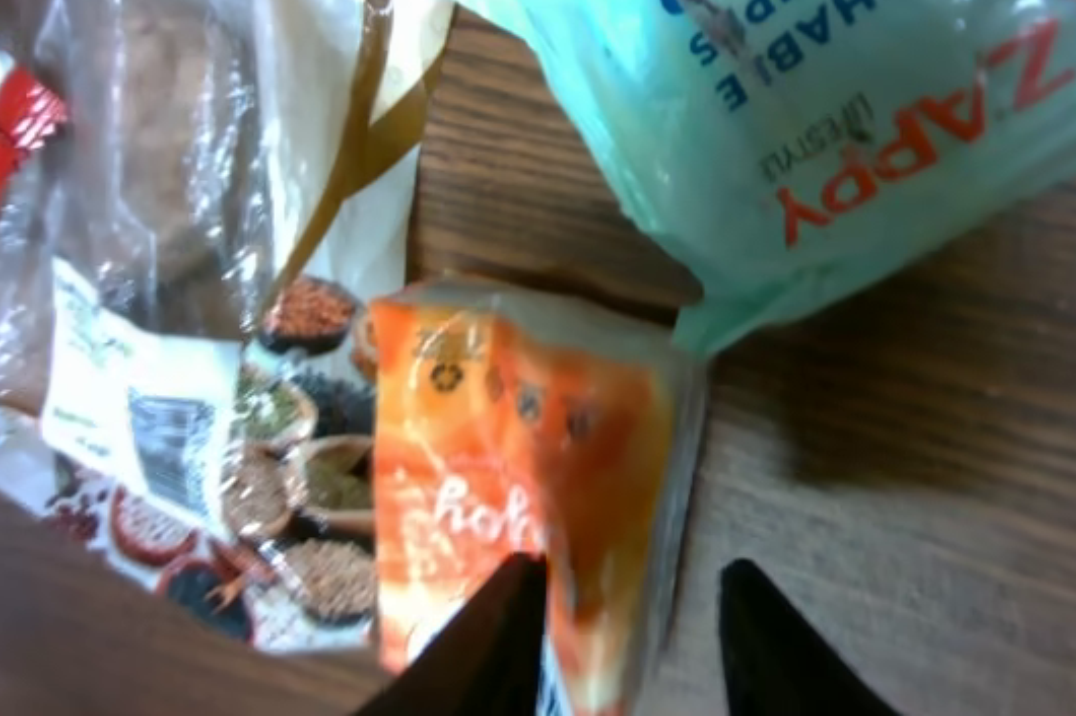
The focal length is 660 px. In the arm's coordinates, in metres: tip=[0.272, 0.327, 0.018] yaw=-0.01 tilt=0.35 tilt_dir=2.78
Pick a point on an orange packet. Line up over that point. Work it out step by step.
Orange packet: pixel (510, 473)
Spot straight below the gripper: (644, 574)
Offset right in the image ≈ -0.022 m
Offset up in the image ≈ 0.013 m
Image right, in the arm's axes = (cos(yaw), sin(yaw)) = (cos(-0.01), sin(-0.01)) = (1.000, -0.010)
Image up, in the arm's axes = (-sin(yaw), cos(yaw)) = (0.010, 1.000)
Move = offset right × image right + offset up × image up = -0.022 × (1.000, -0.010) + 0.013 × (0.010, 1.000) = (-0.022, 0.013) m
Target = tip + move = (0.272, 0.327) + (-0.022, 0.013) = (0.250, 0.340) m
Distance to move = √((-0.022)² + 0.013²) = 0.026 m
Lined up already (within 0.02 m)? 0.026 ≥ 0.02, so no
